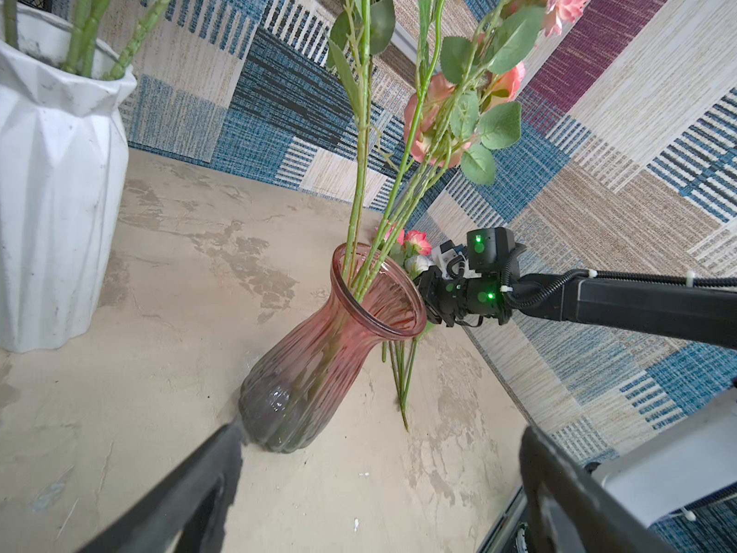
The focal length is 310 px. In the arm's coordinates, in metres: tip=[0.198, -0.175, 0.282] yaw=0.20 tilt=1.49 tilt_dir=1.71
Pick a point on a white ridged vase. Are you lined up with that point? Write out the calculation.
White ridged vase: pixel (38, 191)
Going straight down, the gripper lands: below the image
Error right in the image ≈ -0.187 m
Error up in the image ≈ 0.135 m
Image right, in the arm's axes = (cos(yaw), sin(yaw)) = (cos(0.20), sin(0.20)) = (0.980, 0.199)
Image up, in the arm's axes = (-sin(yaw), cos(yaw)) = (-0.199, 0.980)
Move = error right × image right + error up × image up = -0.187 × (0.980, 0.199) + 0.135 × (-0.199, 0.980) = (-0.210, 0.095) m
Target = tip + move = (0.198, -0.175) + (-0.210, 0.095) = (-0.012, -0.080) m
Length of the move = √((-0.210)² + 0.095²) = 0.230 m
Lined up (within 0.02 m)? 0.230 ≥ 0.02, so no
